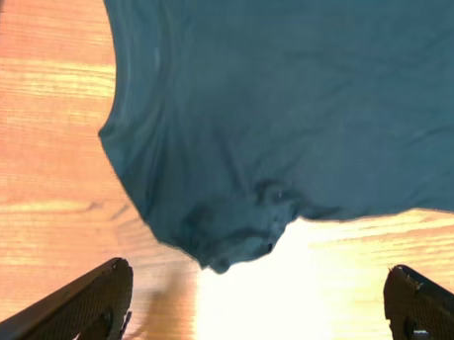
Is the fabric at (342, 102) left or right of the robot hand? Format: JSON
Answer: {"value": "right"}
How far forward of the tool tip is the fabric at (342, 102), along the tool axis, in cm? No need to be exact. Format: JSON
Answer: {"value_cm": 33}
